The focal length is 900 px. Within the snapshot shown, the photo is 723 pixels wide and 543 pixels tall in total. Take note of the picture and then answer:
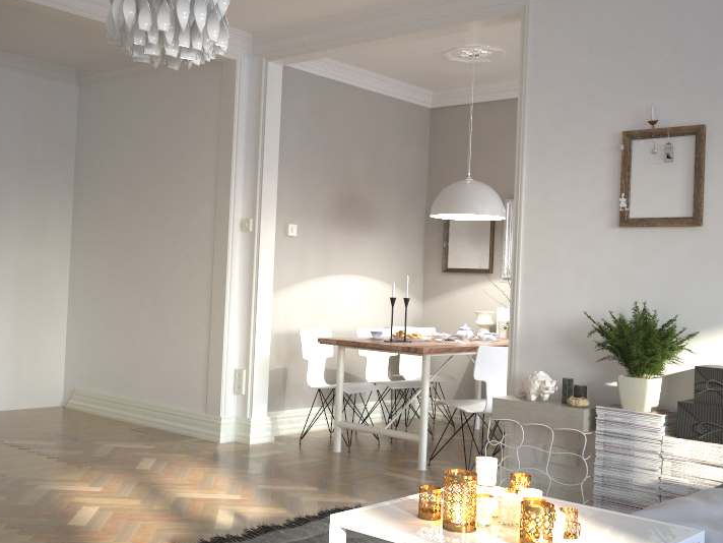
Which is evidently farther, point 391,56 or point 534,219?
point 391,56

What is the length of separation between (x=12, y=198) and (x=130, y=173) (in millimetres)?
989

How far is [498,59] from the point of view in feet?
21.5

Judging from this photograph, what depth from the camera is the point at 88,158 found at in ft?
23.8

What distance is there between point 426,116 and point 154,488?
14.3ft

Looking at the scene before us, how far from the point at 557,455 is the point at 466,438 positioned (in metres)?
2.19

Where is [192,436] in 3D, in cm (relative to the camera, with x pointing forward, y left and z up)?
(622, 118, -115)

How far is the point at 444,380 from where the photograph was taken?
7.09 meters

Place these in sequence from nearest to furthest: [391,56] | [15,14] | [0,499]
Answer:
1. [0,499]
2. [15,14]
3. [391,56]

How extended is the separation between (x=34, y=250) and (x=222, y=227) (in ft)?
6.40

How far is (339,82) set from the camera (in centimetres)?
695

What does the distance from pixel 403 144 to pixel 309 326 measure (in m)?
1.86

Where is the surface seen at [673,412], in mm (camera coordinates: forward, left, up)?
(4179, -1413, -638)

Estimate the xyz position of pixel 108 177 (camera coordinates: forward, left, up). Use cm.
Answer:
(708, 202, 75)

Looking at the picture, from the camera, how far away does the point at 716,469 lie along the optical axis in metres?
3.91

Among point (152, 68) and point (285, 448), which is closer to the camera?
point (285, 448)

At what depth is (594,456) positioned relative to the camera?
4527 millimetres

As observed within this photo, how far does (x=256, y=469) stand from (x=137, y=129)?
296 centimetres

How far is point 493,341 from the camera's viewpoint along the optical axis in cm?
653

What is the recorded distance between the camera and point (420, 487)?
2.40 metres

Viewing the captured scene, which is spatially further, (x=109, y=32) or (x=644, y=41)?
(x=644, y=41)

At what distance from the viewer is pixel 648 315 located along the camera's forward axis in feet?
13.4

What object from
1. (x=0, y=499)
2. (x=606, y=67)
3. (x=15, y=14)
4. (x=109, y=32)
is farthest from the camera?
(x=15, y=14)
